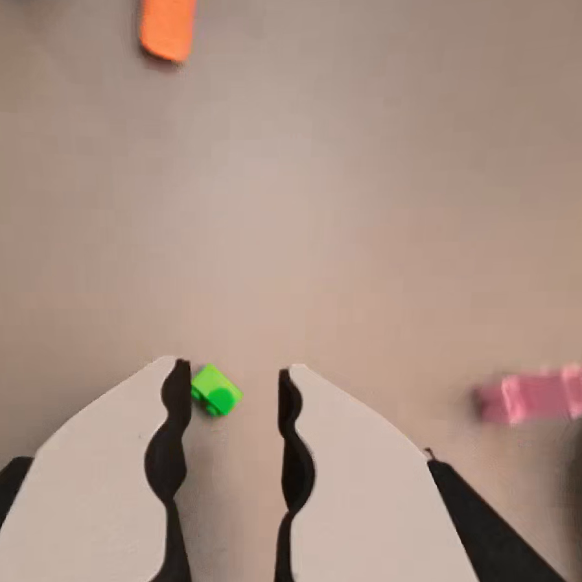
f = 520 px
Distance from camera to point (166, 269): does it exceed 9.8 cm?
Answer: yes
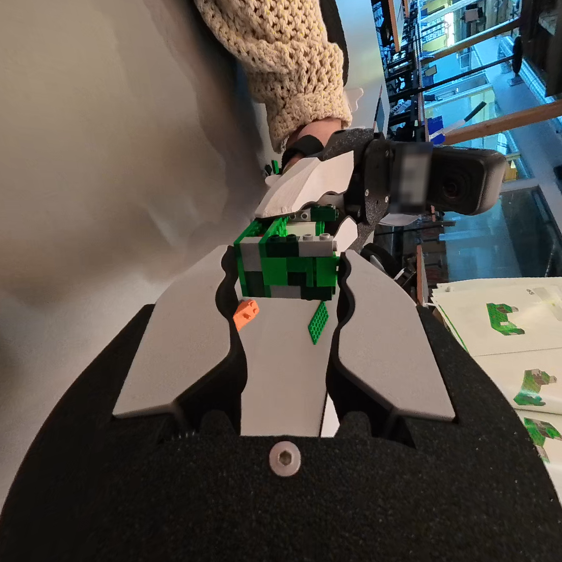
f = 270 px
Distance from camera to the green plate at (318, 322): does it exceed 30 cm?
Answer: yes
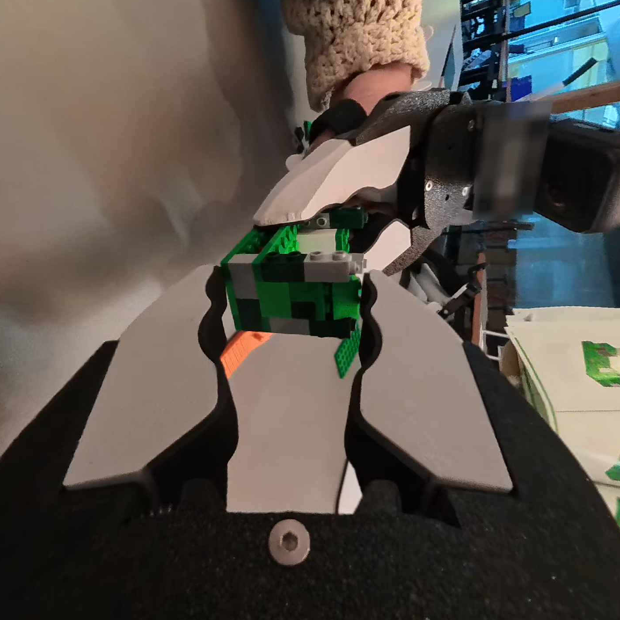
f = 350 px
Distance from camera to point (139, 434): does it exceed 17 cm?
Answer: no
